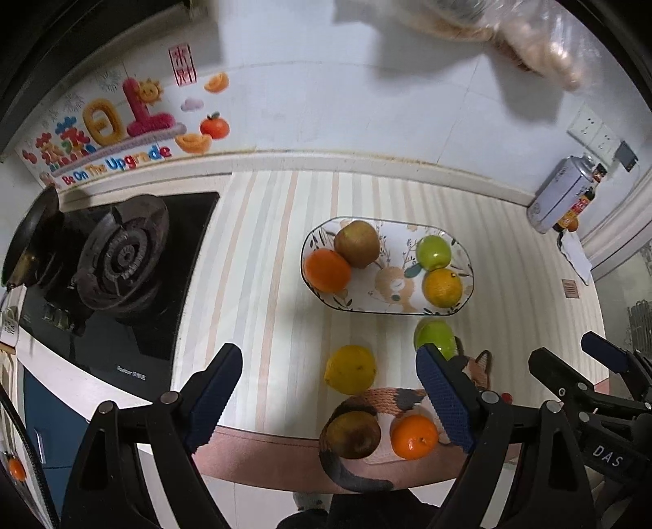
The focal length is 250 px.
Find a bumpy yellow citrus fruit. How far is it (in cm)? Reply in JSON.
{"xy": [349, 373], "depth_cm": 27.0}
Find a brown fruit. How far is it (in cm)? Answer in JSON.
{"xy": [351, 434], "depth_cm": 24.3}
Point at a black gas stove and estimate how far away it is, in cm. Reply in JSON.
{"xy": [121, 252], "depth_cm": 36.9}
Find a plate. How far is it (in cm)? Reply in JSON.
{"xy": [388, 287], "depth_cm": 37.4}
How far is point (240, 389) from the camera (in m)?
0.309
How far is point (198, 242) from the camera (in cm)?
40.2
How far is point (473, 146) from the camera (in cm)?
39.1
